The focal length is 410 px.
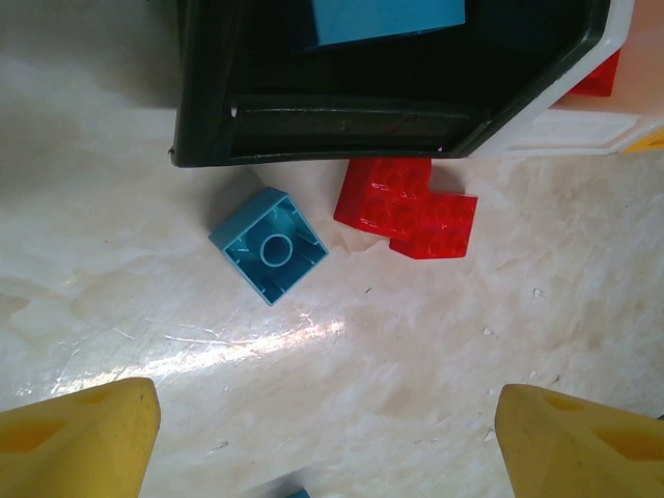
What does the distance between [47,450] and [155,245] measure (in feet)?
0.327

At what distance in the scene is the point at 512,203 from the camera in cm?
24.7

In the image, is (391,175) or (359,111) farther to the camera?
(391,175)

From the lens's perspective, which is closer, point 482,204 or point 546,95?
point 546,95

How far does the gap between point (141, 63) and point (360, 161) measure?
0.298ft

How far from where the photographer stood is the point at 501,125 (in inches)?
6.19

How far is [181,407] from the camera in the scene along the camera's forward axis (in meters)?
0.176

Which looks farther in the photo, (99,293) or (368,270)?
(368,270)

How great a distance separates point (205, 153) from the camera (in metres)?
0.121

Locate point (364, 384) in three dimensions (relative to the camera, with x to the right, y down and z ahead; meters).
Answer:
(0.022, 0.074, 0.228)

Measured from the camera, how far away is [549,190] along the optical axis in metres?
0.262

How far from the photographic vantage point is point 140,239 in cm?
14.9

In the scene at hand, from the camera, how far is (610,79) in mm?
209

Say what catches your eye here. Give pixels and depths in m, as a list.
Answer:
- black bin (209, 104): 0.106 m
- upturned light blue brick (271, 246): 0.158 m

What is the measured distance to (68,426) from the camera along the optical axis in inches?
2.67

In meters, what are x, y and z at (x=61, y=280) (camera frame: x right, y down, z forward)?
(-0.091, 0.010, 0.140)

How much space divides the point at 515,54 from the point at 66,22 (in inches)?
5.67

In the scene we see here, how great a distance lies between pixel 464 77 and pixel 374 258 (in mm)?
92
